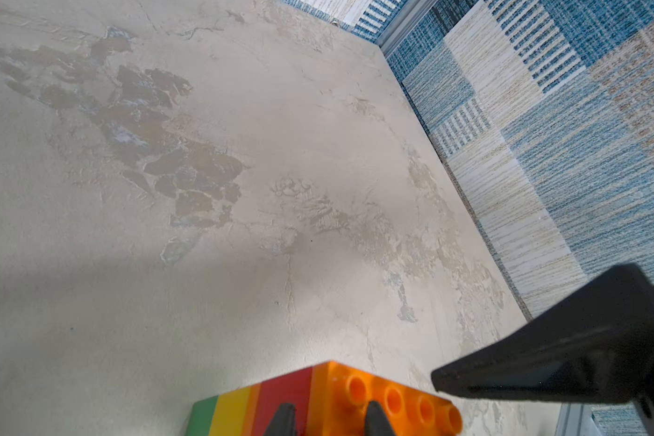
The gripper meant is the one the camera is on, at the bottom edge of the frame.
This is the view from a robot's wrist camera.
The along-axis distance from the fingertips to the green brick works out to 4.3 cm.
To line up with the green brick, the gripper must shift left.
